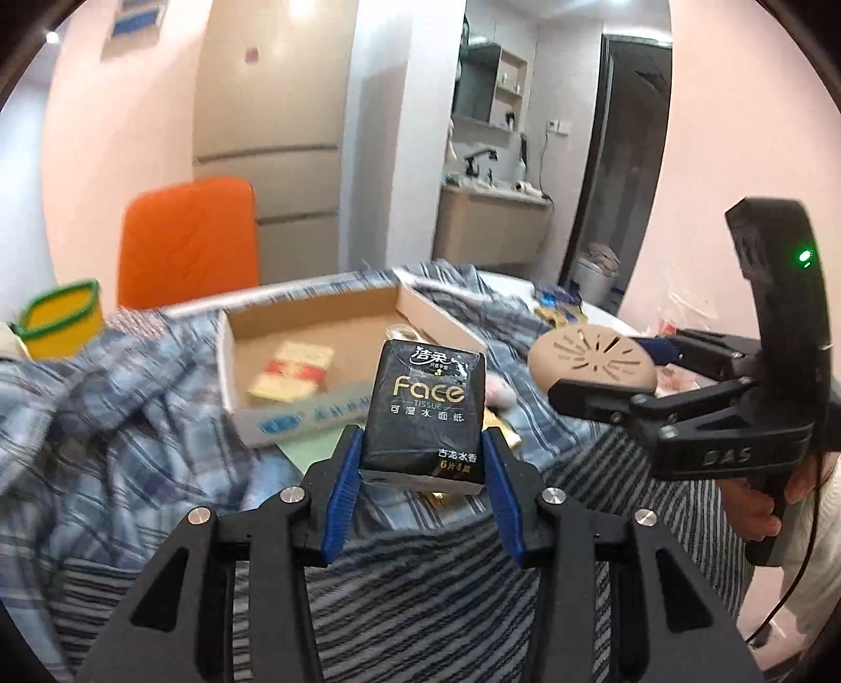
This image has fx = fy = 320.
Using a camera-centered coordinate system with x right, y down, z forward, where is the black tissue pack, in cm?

(0.3, 1.9, 12.3)

